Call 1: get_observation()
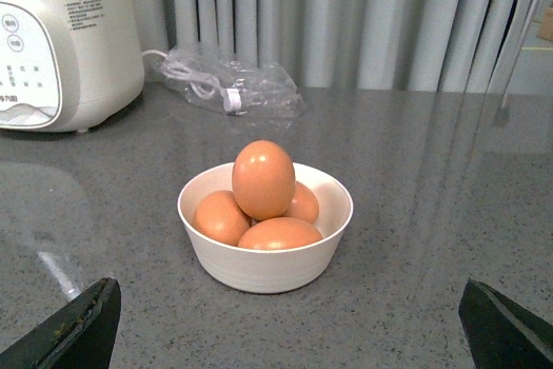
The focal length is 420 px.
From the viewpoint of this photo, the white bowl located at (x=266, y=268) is 9.8 inches away.
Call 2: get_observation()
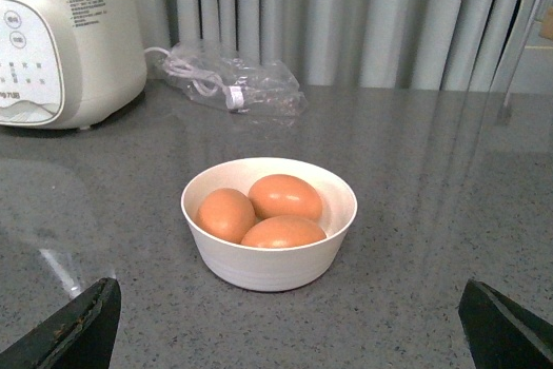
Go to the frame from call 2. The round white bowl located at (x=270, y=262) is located 5.7 inches from the end effector's fingertips.
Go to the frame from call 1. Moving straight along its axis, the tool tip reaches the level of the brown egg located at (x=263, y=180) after 6.2 inches.
